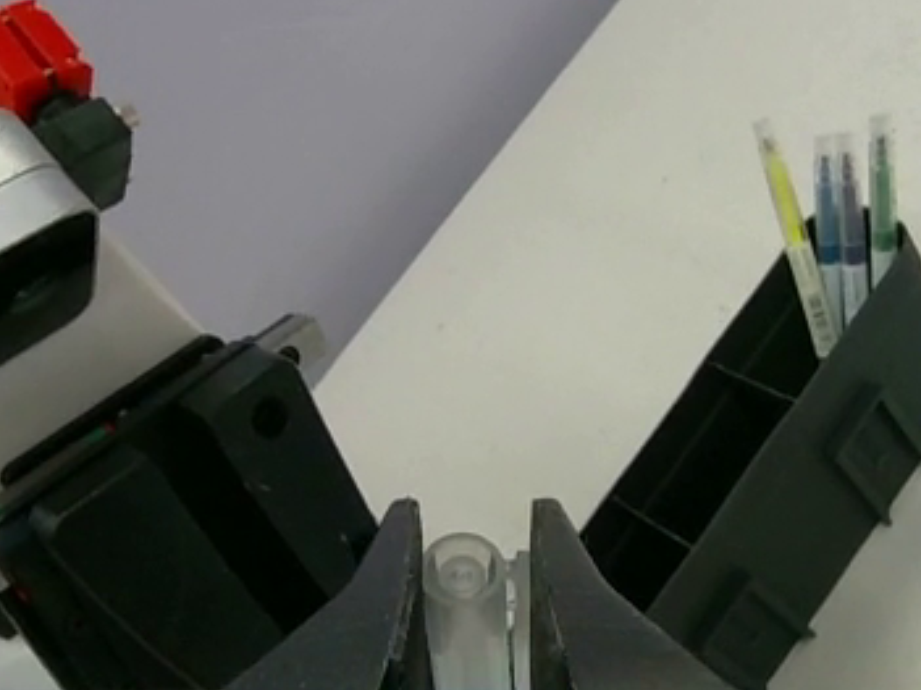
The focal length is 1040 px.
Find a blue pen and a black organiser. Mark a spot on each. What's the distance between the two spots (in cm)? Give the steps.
Blue pen: at (854, 237), depth ~ 41.6 cm
Black organiser: at (783, 452), depth ~ 39.3 cm
Gap across the image ~ 9.2 cm
Depth gap = 41.6 - 39.3 = 2.3 cm
Straight-line distance = sqrt(gap across the image**2 + depth gap**2) = sqrt(9.2**2 + 2.3**2) = 9.5 cm
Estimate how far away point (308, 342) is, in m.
0.219
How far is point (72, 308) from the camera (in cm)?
17.8
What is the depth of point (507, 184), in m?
0.767
